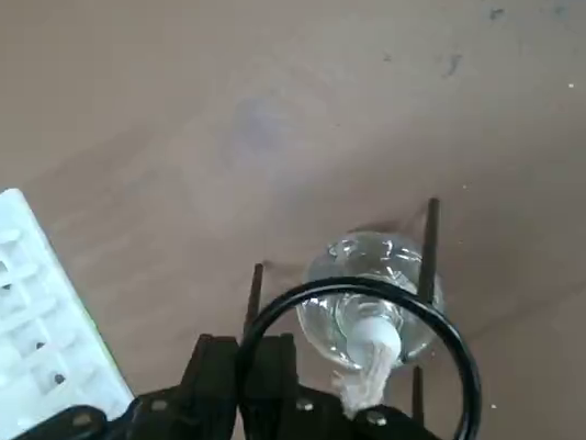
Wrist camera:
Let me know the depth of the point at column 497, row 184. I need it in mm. 255 mm
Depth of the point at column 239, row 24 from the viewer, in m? 0.260 m
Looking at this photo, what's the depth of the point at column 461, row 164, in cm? 25.6 cm
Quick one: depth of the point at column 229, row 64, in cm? 26.4 cm
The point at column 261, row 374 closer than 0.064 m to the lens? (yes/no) No
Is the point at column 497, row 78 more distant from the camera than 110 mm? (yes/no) Yes
